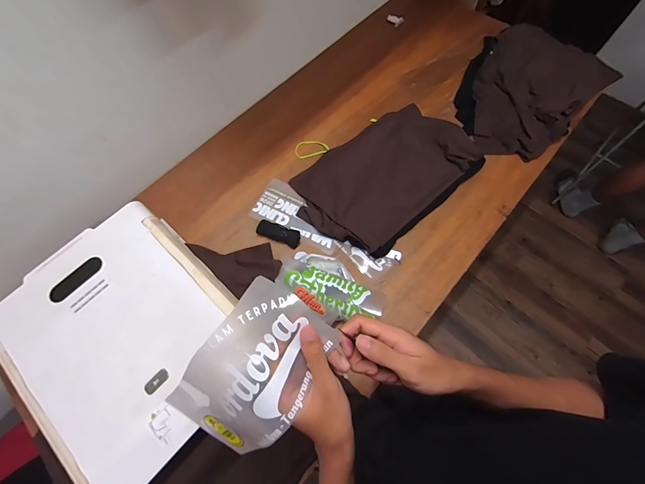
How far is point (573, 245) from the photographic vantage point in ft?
5.640

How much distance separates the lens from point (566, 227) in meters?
1.764

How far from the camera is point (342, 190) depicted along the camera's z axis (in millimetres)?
879

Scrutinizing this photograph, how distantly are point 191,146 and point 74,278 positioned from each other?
0.575m

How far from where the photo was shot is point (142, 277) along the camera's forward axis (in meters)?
0.659

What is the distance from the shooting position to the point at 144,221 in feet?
2.335

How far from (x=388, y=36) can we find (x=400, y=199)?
786 mm

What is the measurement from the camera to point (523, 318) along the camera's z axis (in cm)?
155.8

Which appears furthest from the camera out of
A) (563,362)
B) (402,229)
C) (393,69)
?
(563,362)

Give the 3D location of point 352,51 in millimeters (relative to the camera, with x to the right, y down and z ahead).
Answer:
(116, -736, 1161)

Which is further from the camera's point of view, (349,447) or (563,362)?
(563,362)

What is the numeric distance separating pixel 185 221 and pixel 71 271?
1.045 ft

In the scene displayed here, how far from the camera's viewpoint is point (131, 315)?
62.9 centimetres

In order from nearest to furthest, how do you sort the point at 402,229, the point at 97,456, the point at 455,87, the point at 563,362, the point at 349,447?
the point at 349,447
the point at 97,456
the point at 402,229
the point at 455,87
the point at 563,362

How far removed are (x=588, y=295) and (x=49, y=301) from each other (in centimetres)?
222.3

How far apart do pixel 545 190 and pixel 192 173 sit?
6.319 ft

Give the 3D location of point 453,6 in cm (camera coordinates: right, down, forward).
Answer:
(53.8, -96.9, 123.2)

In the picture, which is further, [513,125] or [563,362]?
[563,362]

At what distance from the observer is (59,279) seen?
26.11 inches

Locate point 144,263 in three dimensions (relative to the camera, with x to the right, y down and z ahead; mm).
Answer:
(-398, 49, 670)

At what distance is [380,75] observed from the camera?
1.178 metres

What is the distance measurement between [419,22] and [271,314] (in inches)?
56.88
